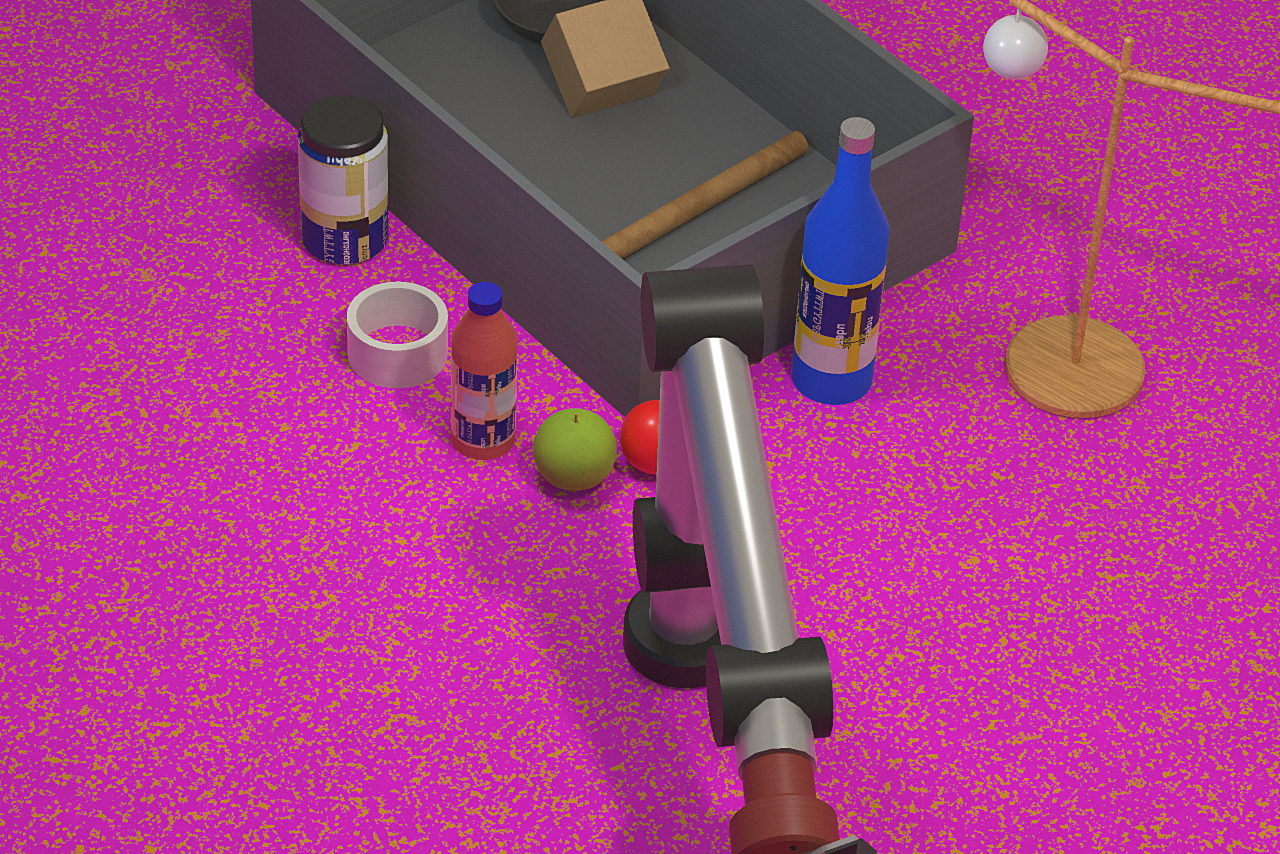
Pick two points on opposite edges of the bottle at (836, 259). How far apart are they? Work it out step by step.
Physical span: about 7.5 cm
Opposite edges: (802, 256), (885, 265)
Span in pixels = sqrt((885 - 802)^2 + (265 - 256)^2) = 83 px
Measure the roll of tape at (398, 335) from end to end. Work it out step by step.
Physical span: about 9.1 cm
Opposite edges: (347, 335), (447, 335)
Span in pixels = 447 - 347 = 100 px
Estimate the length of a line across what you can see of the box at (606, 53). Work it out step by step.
Physical span: about 11.1 cm
Opposite edges: (552, 69), (657, 39)
Span in pixels = sqrt((657 - 552)^2 + (69 - 39)^2) = 109 px
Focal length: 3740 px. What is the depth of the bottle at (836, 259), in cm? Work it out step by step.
Depth = focal length * physical span / span in pixels = 3740 * 7.5 / 83 = 338.0 cm
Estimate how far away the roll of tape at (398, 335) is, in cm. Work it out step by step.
Depth = focal length * physical span / span in pixels = 3740 * 9.1 / 100 = 340.3 cm
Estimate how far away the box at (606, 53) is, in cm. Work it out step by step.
Depth = focal length * physical span / span in pixels = 3740 * 11.1 / 109 = 380.9 cm
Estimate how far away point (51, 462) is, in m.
3.363
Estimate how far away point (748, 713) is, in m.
2.873
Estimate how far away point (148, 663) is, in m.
3.197
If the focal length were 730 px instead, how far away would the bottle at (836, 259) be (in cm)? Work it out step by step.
Depth = focal length * physical span / span in pixels = 730 * 7.5 / 83 = 66.0 cm
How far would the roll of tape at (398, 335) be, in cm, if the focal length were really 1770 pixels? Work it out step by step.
Depth = focal length * physical span / span in pixels = 1770 * 9.1 / 100 = 161.1 cm
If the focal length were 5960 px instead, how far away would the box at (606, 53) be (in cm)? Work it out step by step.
Depth = focal length * physical span / span in pixels = 5960 * 11.1 / 109 = 606.9 cm
